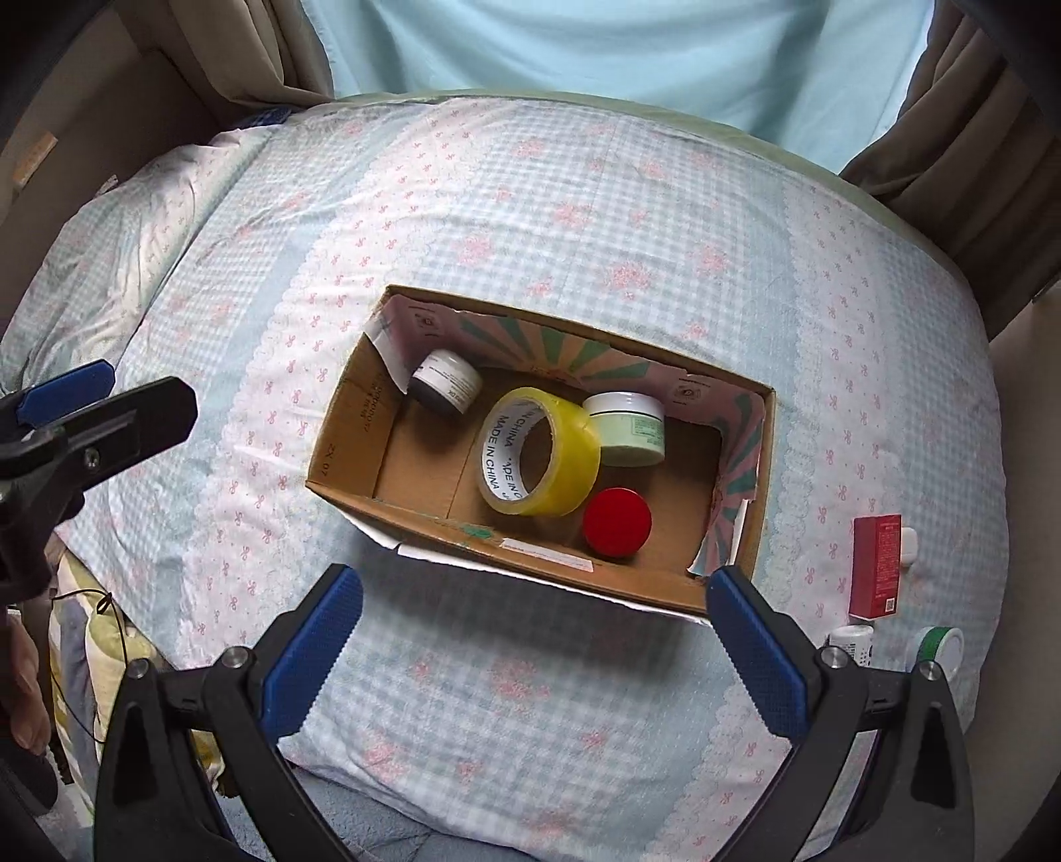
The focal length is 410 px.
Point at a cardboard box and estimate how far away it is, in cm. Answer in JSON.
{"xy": [396, 465], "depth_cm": 35.8}
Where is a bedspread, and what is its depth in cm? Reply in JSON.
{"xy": [547, 723], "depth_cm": 29.8}
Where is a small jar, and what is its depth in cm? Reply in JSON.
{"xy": [628, 420], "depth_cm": 29.2}
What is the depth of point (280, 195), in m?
0.48
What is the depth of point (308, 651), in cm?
7.7
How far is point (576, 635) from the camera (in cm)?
31.9
